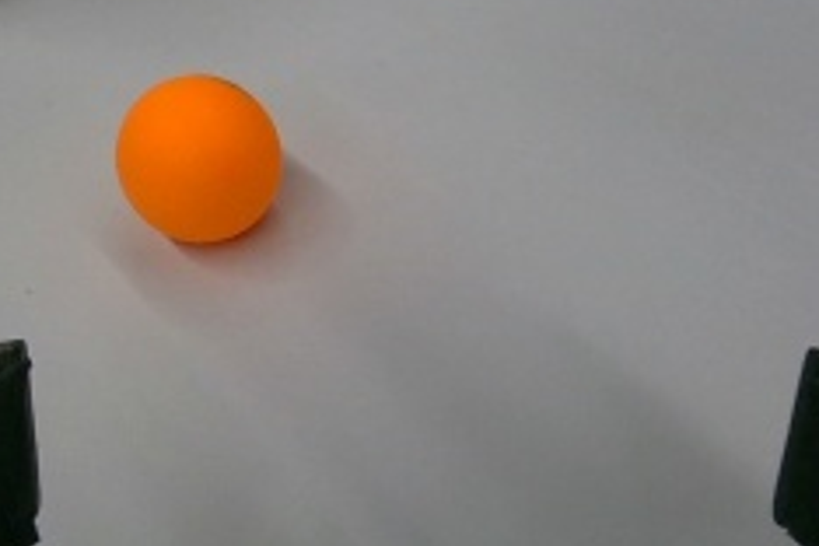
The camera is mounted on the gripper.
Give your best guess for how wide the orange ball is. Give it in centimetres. 4.0
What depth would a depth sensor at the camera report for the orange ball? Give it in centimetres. 17.2
